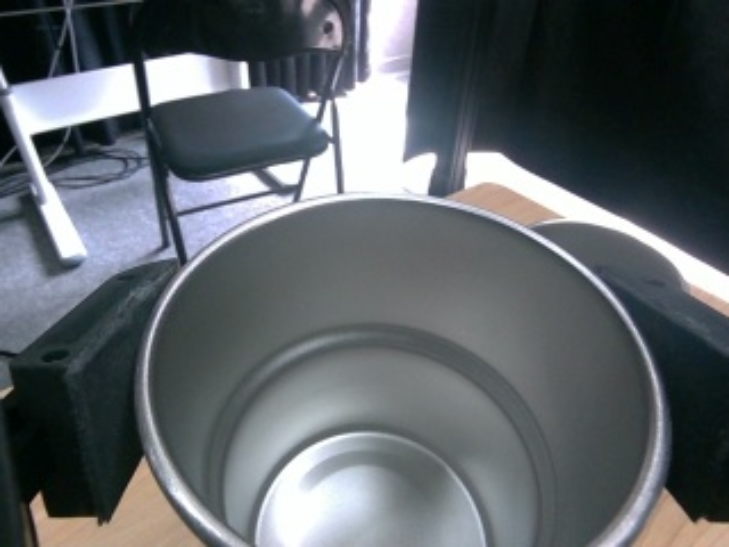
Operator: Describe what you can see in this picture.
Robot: An empty silver metal cup sits between two black gripper jaws over a wooden surface, with another round grey object behind it and a black folding chair on a grey floor in the background.
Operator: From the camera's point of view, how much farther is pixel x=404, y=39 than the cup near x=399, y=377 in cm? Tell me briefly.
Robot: Behind the cup near x=399, y=377, at a greater camera distance, sits pixel x=404, y=39, by 260.3 cm.
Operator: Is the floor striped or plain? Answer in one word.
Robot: Plain
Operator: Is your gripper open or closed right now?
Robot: It is open, with the jaws wide apart on either side of a metal cup.
